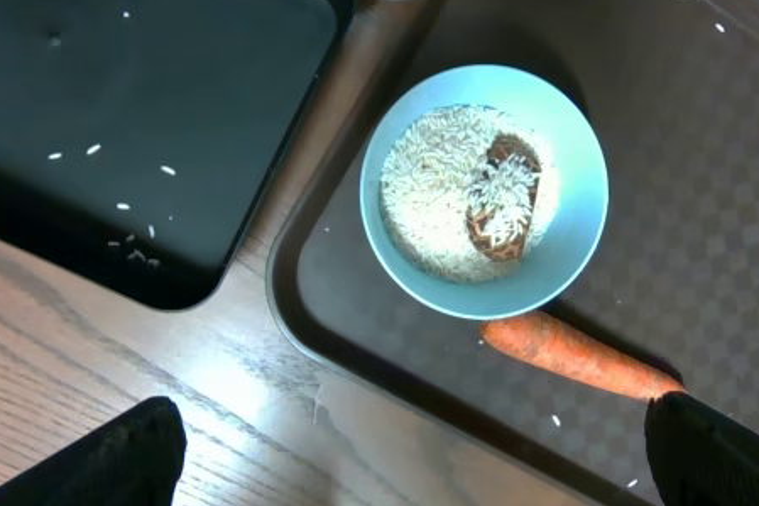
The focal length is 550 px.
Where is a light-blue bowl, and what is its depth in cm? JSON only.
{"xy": [501, 87], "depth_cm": 27.5}
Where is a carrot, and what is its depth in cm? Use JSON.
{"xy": [531, 337], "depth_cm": 28.4}
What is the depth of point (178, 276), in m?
0.291
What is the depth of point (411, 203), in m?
0.286
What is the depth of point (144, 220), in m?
0.287
